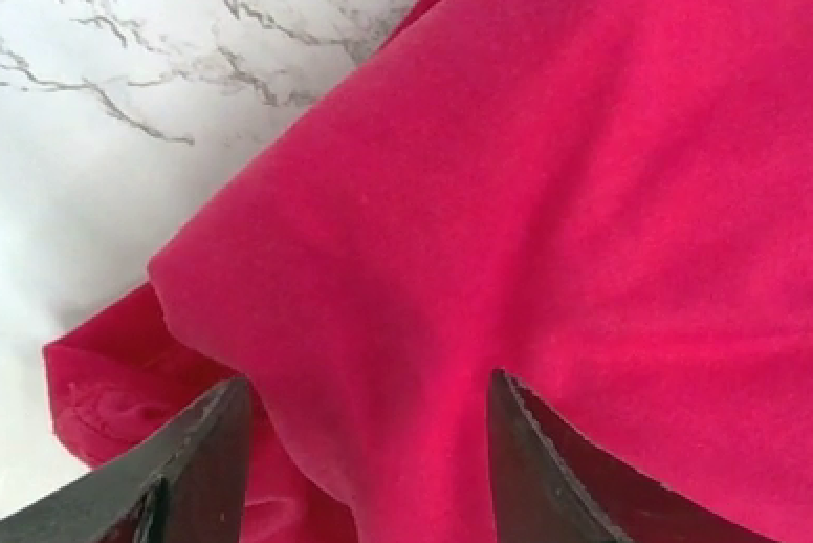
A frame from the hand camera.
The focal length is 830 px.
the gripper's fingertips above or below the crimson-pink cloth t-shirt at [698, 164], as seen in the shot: Below.
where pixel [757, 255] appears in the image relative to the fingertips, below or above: Above.
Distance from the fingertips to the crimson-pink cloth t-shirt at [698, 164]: 8 cm.
